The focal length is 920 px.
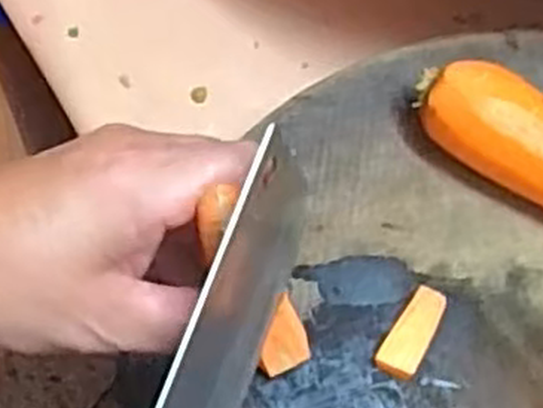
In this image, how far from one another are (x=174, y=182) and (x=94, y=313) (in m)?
0.05

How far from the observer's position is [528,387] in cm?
37.1

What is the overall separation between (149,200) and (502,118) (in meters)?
0.16

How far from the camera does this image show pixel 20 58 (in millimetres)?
567

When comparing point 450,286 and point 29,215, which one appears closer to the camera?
point 29,215

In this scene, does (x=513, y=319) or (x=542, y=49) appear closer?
(x=513, y=319)

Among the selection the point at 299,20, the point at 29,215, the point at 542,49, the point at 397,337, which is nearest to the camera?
the point at 29,215

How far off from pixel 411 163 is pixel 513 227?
53mm

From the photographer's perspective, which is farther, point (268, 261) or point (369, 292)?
point (369, 292)

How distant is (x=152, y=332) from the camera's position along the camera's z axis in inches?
11.92

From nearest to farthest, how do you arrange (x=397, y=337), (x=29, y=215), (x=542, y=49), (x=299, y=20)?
(x=29, y=215), (x=397, y=337), (x=542, y=49), (x=299, y=20)

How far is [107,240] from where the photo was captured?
286 millimetres

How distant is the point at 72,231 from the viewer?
0.932 ft

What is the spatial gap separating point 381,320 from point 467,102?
0.10m

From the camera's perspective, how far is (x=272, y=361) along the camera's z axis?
0.36 m

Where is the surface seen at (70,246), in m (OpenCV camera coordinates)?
(-0.061, 0.013, 0.285)

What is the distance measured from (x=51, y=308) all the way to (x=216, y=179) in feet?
0.21

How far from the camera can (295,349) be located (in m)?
0.37

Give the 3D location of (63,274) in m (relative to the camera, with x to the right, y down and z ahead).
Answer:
(-0.064, 0.022, 0.286)

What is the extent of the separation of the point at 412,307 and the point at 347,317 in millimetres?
28

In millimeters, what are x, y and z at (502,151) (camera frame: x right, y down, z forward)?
(96, -22, 380)

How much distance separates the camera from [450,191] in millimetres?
407

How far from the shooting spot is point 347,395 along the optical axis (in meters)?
0.37
